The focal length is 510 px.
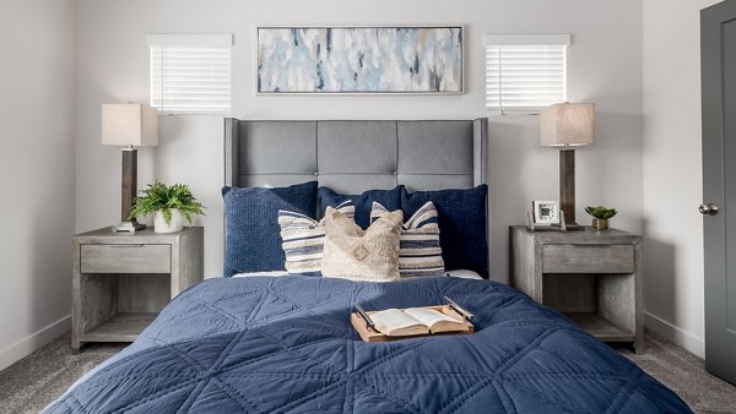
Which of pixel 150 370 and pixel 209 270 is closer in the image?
pixel 150 370

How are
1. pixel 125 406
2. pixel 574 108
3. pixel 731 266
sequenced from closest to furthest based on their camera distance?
pixel 125 406
pixel 731 266
pixel 574 108

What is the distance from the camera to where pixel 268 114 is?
349cm

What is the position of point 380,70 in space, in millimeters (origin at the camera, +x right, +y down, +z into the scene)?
(88, -933, 3463)

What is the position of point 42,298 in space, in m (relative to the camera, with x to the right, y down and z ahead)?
(-2.02, 0.57, 3.15)

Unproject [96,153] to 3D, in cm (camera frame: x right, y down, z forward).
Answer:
(-187, -37, 350)

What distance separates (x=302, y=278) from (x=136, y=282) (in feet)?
6.35

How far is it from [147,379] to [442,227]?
6.77 ft

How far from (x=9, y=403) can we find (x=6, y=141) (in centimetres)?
140

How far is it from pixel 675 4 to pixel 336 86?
2204mm

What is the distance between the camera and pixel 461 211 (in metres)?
2.97

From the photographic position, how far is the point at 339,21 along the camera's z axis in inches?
136

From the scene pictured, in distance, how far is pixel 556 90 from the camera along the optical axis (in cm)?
353

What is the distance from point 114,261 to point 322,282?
62.3 inches

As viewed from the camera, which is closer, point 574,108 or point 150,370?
point 150,370

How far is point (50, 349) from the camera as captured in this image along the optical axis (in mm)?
3057

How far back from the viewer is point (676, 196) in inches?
126

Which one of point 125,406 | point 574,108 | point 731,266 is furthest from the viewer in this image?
point 574,108

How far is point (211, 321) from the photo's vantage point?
1.56 meters

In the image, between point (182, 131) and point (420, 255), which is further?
point (182, 131)

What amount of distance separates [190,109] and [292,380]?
9.25 feet

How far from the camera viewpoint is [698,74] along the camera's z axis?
2.97 m

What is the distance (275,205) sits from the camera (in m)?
2.92
